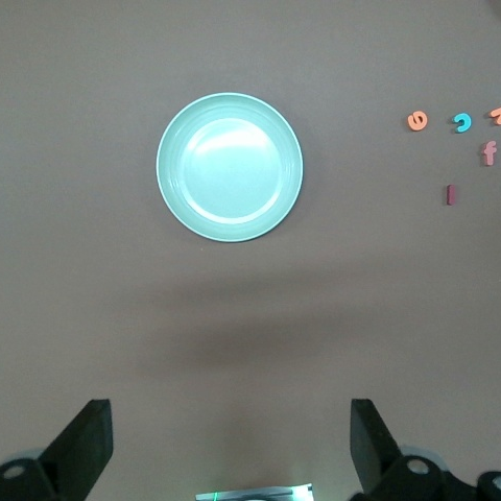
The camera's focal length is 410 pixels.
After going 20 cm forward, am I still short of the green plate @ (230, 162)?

yes

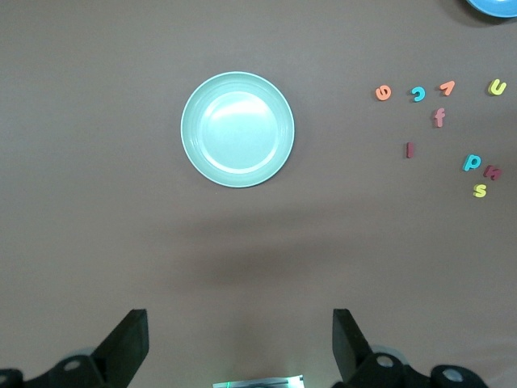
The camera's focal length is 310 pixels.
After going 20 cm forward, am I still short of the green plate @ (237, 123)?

yes

